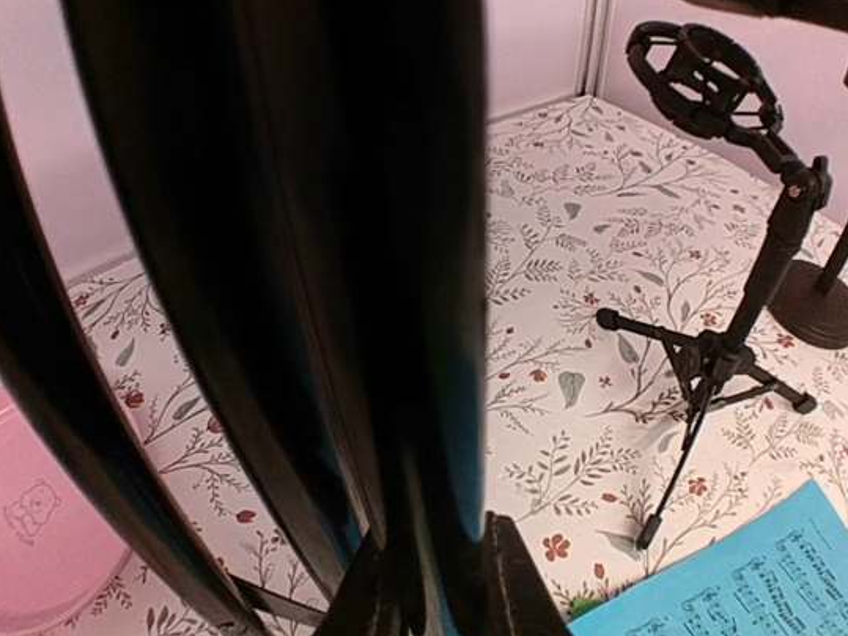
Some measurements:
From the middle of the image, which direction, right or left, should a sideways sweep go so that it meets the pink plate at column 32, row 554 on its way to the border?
left

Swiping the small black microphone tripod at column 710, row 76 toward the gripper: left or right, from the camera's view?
left

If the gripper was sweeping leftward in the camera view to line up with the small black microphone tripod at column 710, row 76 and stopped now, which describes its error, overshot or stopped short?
overshot

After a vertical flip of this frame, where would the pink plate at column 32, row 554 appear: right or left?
left

